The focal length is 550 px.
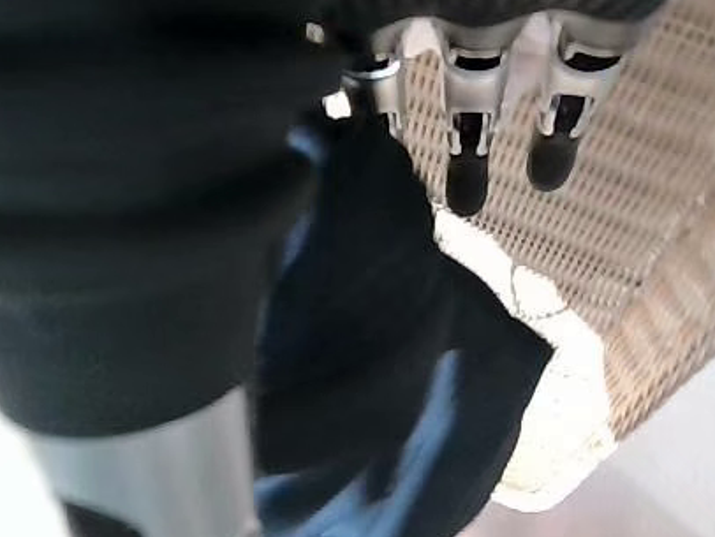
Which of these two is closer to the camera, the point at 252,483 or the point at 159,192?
the point at 159,192

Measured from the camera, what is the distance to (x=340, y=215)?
0.469 feet

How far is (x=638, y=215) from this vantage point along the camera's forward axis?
0.297 m

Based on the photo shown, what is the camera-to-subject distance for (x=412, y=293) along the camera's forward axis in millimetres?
150

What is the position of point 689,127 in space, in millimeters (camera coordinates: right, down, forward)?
(159, -67, 267)

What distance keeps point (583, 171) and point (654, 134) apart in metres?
0.037

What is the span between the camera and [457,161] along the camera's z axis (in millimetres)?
179

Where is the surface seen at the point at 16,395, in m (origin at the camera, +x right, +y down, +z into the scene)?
(-0.038, 0.014, 0.064)

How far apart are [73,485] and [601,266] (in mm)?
303

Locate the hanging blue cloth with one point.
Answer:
(372,344)

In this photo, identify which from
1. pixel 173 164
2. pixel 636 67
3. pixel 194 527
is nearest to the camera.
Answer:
pixel 173 164

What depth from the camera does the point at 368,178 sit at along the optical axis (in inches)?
5.81

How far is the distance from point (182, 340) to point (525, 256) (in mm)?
294

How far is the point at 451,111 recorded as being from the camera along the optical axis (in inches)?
5.97

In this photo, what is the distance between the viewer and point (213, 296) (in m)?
0.062

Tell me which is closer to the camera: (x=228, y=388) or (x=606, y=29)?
(x=228, y=388)

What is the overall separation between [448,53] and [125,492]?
119mm

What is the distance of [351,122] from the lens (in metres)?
0.148
